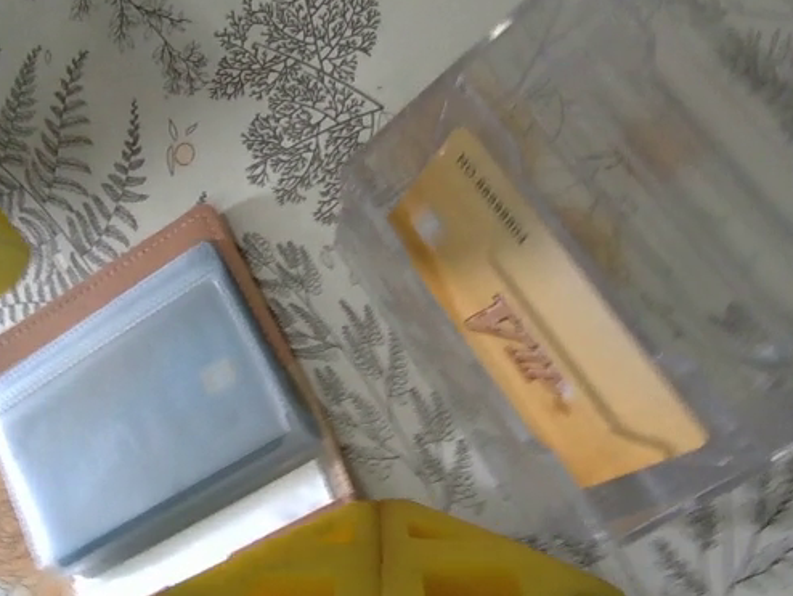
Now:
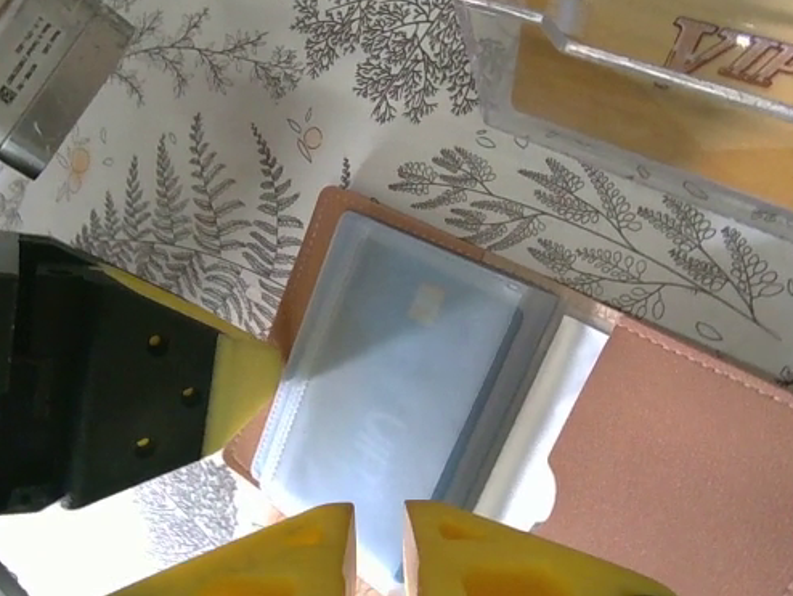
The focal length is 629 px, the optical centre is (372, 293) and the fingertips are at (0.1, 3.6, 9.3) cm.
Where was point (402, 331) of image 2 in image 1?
[185, 380]
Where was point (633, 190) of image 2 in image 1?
[414, 372]
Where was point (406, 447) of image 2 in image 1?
[129, 471]
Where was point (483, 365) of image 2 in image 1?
[230, 456]
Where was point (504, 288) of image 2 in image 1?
[283, 414]
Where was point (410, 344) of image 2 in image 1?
[185, 395]
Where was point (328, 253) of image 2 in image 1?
[163, 268]
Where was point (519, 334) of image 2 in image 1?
[272, 452]
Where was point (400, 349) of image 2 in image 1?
[175, 392]
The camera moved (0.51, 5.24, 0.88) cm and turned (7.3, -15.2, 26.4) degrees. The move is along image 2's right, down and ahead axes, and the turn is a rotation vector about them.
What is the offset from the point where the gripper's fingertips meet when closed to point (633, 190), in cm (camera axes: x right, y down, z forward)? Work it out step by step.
In image 1: (414, 372)
Lens distortion: small
Without the rotation = (414, 372) rotated by (-7.3, 15.2, -26.4) degrees = (640, 391)
Disparity in y = 391 - 190 = 201 px
Pixels from centre = 391 - 293 = 98 px
Depth = (focal length * move down - pixels from centre * move ahead) / disparity = (629 * 5.24 - 98 * 0.88) / 201 = (3295.96 - 86.24) / 201 = 3209.72 / 201 = 16.0 cm
Right of the camera = (x - centre x) * depth / focal length = (633 - 372) * 16.0 / 629 = 6.6 cm
Down from the camera = (y - centre y) * depth / focal length = (190 - 293) * 16.0 / 629 = -2.6 cm
From the fingertips = (right, down, depth) - fingertips = (6.6, -2.6, 16.0) - (0.1, 3.6, 9.3) = (6.5, -6.2, 6.7) cm
Between the fingers? no
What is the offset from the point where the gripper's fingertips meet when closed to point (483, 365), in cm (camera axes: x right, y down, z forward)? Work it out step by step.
In image 1: (230, 456)
Lens distortion: small
Without the rotation = (230, 456) rotated by (-7.3, 15.2, -26.4) degrees = (500, 551)
Disparity in y = 551 - 365 = 186 px
Pixels from centre = 551 - 293 = 258 px
Depth = (focal length * move down - pixels from centre * move ahead) / disparity = (629 * 5.24 - 258 * 0.88) / 186 = (3295.96 - 227.04) / 186 = 3068.92 / 186 = 16.5 cm
Right of the camera = (x - centre x) * depth / focal length = (483 - 372) * 16.5 / 629 = 2.9 cm
Down from the camera = (y - centre y) * depth / focal length = (365 - 293) * 16.5 / 629 = 1.9 cm
From the fingertips = (right, down, depth) - fingertips = (2.9, 1.9, 16.5) - (0.1, 3.6, 9.3) = (2.8, -1.7, 7.2) cm
Between the fingers? no
